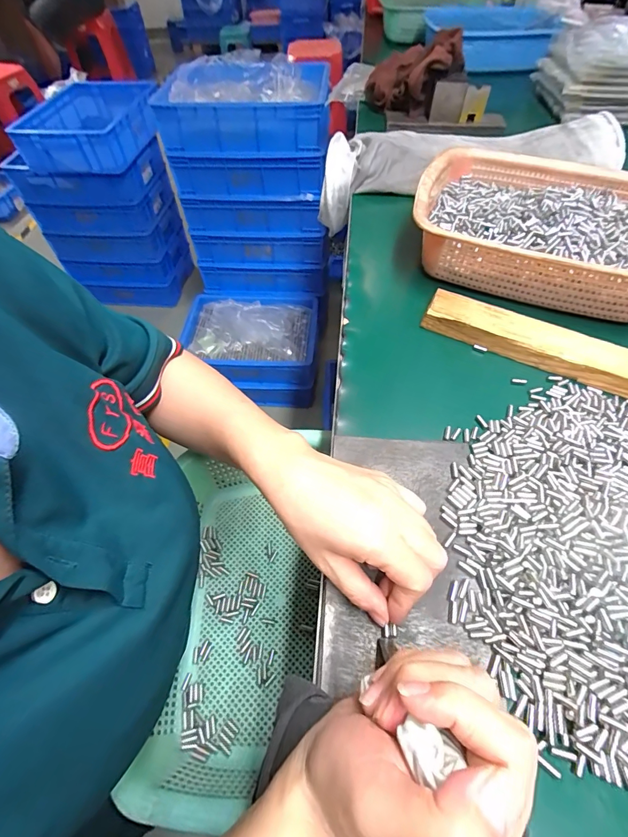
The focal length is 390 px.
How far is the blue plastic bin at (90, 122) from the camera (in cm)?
114.5
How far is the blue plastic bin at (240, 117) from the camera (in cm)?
95.6
